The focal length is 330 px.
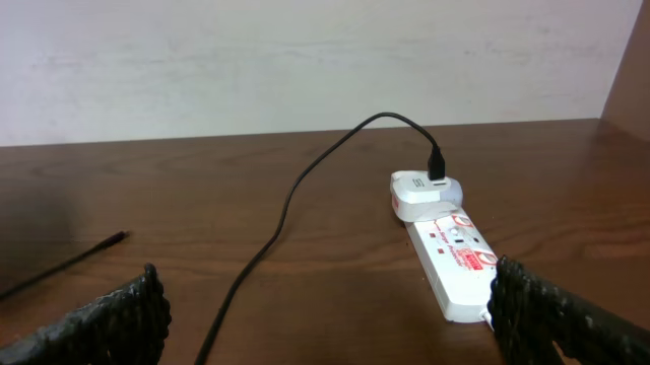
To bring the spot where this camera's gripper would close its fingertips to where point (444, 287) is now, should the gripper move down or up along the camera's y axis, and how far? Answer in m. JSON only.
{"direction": "down", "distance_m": 0.053}

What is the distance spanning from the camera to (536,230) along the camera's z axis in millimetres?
359

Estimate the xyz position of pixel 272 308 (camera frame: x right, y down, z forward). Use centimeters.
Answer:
(-4.3, 11.2, 28.7)

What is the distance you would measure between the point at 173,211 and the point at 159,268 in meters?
0.102

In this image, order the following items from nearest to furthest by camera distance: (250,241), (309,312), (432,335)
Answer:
(432,335), (309,312), (250,241)

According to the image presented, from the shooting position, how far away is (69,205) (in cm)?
44.5

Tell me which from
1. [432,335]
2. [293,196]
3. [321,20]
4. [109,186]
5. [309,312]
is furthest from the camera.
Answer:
[321,20]

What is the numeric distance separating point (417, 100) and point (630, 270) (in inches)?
15.31

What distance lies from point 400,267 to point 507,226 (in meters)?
0.142

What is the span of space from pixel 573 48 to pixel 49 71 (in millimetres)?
888

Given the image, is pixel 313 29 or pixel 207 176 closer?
pixel 207 176

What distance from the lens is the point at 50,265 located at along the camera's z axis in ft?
1.135

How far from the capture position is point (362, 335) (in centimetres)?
26.1

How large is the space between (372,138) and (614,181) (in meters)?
0.345

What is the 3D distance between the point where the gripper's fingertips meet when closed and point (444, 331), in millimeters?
210

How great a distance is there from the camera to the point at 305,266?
0.328 m

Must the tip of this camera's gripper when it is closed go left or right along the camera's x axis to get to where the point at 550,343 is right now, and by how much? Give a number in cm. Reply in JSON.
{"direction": "right", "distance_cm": 4.7}

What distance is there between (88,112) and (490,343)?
2.241 ft

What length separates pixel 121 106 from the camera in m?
0.580

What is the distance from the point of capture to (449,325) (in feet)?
0.869

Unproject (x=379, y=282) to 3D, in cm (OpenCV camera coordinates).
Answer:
(5.3, 9.4, 30.6)

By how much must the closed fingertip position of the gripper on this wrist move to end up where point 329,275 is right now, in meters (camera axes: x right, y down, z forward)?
(0.007, 0.056, 0.221)

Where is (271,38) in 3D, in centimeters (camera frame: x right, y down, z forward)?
(-8.2, -23.3, 53.4)

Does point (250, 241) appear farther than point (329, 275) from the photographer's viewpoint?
Yes

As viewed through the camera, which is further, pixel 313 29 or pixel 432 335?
pixel 313 29

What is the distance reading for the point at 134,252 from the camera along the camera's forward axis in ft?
1.169

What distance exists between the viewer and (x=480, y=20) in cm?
53.3
